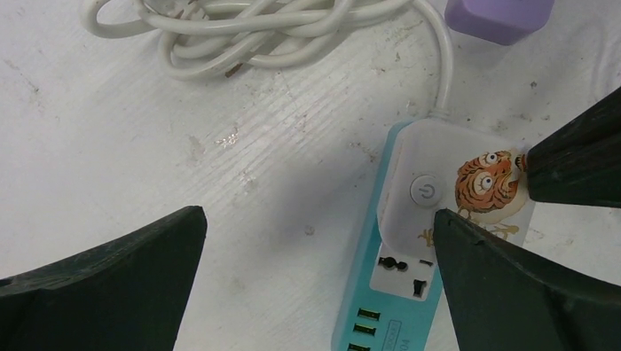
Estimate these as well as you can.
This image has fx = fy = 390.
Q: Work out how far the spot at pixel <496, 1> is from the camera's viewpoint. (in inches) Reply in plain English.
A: Relative to the camera, the spot at pixel <496, 1> sits at a depth of 7.7in.
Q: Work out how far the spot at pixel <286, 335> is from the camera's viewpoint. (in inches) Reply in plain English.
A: Relative to the camera, the spot at pixel <286, 335> sits at a depth of 10.0in.
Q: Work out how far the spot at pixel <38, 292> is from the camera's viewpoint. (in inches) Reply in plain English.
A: Relative to the camera, the spot at pixel <38, 292> sits at a depth of 2.8in.
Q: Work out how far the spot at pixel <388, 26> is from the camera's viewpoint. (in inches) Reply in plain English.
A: Relative to the camera, the spot at pixel <388, 26> sits at a depth of 9.1in.
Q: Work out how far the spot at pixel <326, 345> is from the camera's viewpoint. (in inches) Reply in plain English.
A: Relative to the camera, the spot at pixel <326, 345> sits at a depth of 10.0in.
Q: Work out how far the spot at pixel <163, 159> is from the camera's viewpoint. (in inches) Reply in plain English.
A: Relative to the camera, the spot at pixel <163, 159> sits at a depth of 9.7in.
